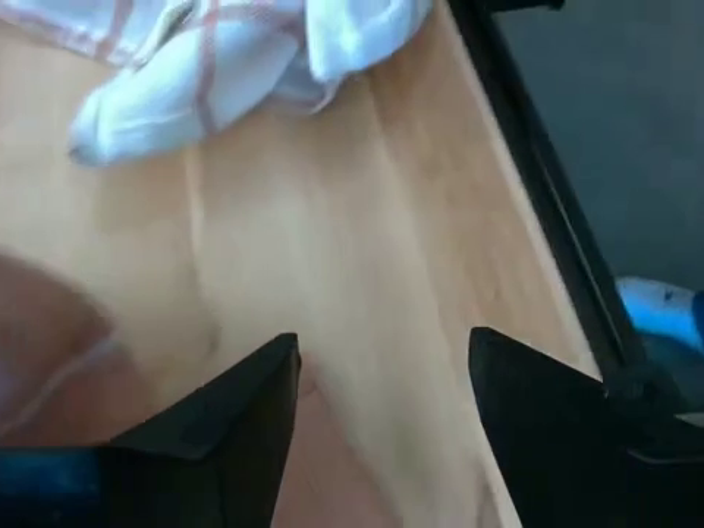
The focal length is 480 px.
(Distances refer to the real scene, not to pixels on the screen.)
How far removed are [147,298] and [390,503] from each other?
0.121 meters

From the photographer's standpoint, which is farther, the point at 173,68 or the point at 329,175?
the point at 329,175

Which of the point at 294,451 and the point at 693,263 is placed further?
the point at 693,263

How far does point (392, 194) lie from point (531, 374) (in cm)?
14.3

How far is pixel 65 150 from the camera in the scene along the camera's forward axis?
21.5 cm

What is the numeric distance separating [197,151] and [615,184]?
3.633 feet

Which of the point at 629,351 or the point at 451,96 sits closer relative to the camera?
the point at 629,351

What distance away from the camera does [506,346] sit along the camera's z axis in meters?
0.093

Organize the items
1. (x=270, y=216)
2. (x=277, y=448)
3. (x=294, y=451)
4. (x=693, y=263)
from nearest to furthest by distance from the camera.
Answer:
(x=277, y=448) → (x=294, y=451) → (x=270, y=216) → (x=693, y=263)

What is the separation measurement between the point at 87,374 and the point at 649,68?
1.463 metres

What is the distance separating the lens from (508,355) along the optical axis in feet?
0.291

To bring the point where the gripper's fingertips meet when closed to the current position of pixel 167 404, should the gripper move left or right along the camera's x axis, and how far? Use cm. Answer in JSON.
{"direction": "left", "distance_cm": 7.8}

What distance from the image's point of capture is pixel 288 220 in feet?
0.676

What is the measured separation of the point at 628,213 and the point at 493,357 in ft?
3.739

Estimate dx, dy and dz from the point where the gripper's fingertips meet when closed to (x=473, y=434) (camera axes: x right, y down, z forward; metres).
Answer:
(0.036, 0.043, 0.066)

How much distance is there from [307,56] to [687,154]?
124.2 centimetres

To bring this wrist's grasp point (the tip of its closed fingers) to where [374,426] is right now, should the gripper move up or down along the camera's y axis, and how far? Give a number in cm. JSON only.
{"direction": "down", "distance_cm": 4.0}

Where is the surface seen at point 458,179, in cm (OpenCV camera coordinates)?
(4.9, -3.9, 21.8)

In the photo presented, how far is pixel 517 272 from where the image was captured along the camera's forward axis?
0.661ft

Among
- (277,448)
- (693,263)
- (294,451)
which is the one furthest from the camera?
(693,263)

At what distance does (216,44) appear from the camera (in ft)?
0.588

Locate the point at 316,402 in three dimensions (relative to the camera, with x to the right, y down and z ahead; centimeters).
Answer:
(-1.3, 5.2, 17.7)

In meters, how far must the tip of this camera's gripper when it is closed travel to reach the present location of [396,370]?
0.077

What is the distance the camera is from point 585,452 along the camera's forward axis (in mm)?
64

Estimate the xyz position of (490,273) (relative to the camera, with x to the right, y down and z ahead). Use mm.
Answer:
(58, 4, 201)

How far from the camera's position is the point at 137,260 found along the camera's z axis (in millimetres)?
196

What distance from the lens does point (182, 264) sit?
7.72 inches
